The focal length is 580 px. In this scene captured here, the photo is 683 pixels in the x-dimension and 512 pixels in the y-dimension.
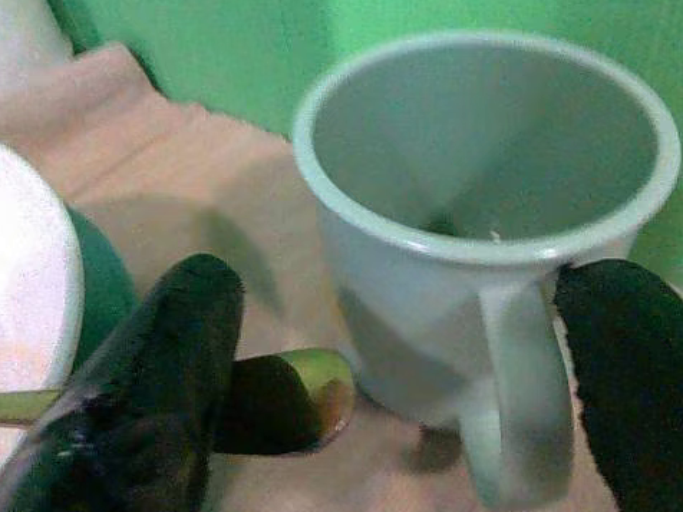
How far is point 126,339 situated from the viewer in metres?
0.075

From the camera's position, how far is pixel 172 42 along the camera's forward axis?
289 mm

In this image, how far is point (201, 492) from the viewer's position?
0.075 m

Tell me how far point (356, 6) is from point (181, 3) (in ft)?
0.332

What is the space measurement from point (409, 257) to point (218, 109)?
219 mm

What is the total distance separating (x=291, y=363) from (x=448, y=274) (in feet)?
0.110

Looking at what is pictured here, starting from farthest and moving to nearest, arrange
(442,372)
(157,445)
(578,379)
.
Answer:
(442,372), (578,379), (157,445)

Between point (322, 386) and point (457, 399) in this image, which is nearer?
point (322, 386)

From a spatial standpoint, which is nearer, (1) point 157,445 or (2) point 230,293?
(1) point 157,445

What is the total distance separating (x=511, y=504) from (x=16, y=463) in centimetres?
7.7

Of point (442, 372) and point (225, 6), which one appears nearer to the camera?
point (442, 372)

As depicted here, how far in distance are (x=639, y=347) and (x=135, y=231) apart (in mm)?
217

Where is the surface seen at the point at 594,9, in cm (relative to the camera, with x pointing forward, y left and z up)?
(15.5, -7.0, 6.8)

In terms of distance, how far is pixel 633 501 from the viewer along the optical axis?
0.078 metres

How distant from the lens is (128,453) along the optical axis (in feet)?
0.209

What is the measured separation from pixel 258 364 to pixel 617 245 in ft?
0.225

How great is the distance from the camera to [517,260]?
0.330 ft

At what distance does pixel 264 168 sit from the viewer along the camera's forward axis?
0.876 feet

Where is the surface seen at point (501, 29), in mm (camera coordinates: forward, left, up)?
(176, -50, 70)

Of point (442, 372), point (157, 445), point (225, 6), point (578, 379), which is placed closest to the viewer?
point (157, 445)

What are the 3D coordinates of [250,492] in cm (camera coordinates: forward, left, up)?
(15.9, 2.4, -6.4)

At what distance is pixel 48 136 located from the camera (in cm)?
29.8

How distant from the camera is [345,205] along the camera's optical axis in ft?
0.378
